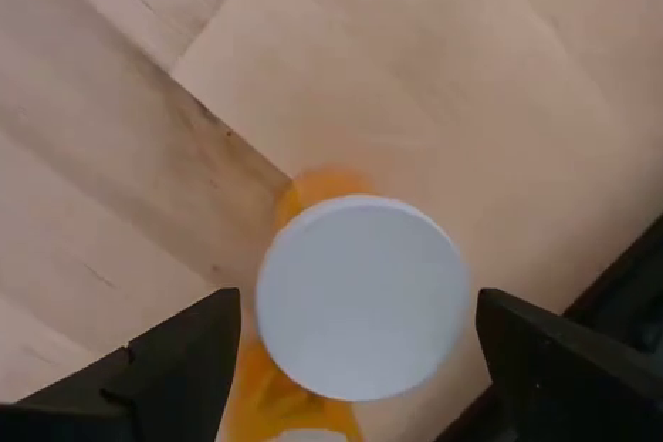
From the wrist camera's point of view, how high or low is the orange vial at (364, 297) relative to the gripper's aim in metres?
Answer:
Up by 0.013 meters
